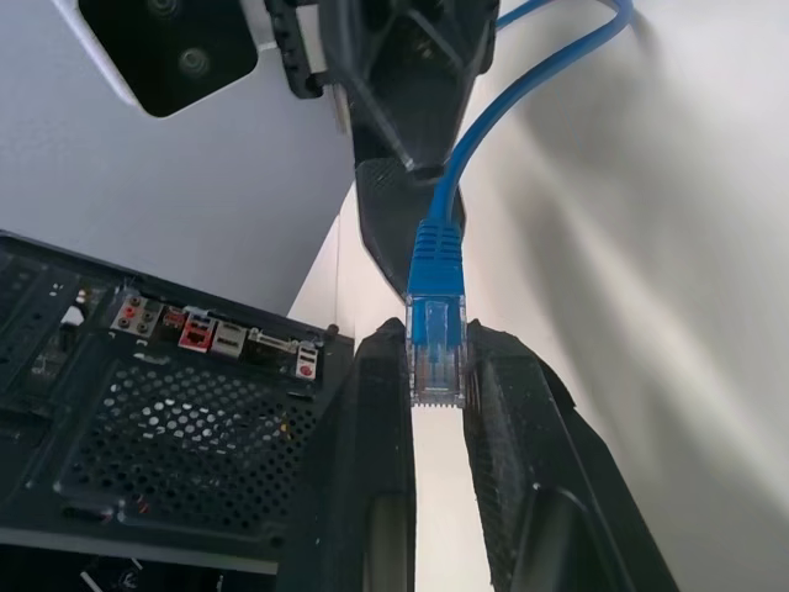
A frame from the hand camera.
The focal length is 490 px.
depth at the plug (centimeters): 9.3
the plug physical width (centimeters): 1.1
